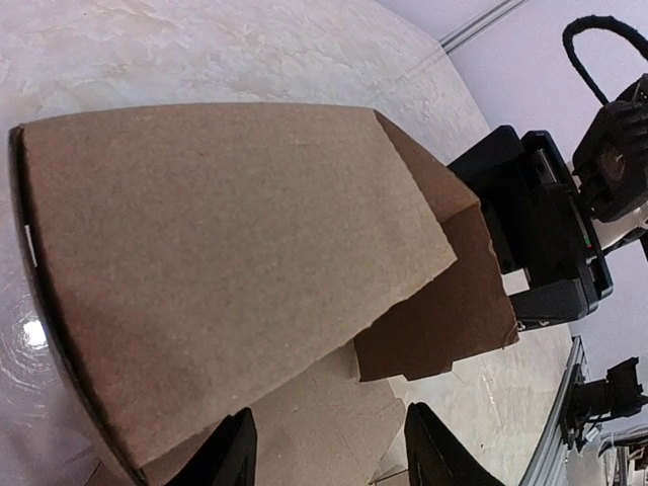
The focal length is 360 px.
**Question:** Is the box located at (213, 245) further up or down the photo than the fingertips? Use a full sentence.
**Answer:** The box located at (213, 245) is further up in the photo.

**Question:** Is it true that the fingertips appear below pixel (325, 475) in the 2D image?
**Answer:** No.

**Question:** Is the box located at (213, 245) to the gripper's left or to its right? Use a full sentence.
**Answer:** Measured against the claw, the box located at (213, 245) lies left.

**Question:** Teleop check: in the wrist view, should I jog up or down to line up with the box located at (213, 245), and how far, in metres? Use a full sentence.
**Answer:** From the hand camera's perspective, the box located at (213, 245) is offset from the gripper centerline by 0.056 metres up.

